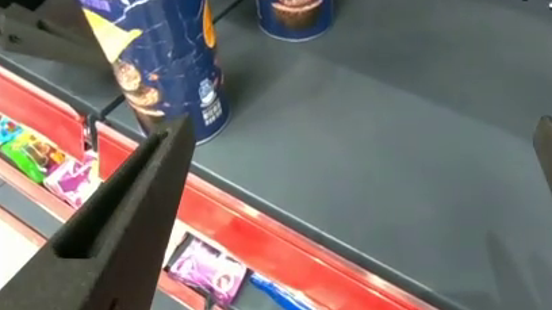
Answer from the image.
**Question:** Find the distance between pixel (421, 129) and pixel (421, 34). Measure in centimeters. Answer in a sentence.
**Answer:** The 3D distance between pixel (421, 129) and pixel (421, 34) comes to 10.9cm.

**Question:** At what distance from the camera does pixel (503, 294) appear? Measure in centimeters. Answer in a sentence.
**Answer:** From where the picture was taken, pixel (503, 294) is about 23.7cm away.

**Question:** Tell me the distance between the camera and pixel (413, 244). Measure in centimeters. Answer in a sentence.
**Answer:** The depth of pixel (413, 244) is 25.9cm.

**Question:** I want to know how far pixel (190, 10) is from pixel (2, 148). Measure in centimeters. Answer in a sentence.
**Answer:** From pixel (190, 10) to pixel (2, 148) it is 77.0cm.

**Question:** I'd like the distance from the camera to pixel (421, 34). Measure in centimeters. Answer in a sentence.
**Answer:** From the look of it, pixel (421, 34) is 37.5cm from the camera.

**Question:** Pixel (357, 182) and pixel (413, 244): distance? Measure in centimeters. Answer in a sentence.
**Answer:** The distance separating pixel (357, 182) and pixel (413, 244) is roughly 5.4cm.

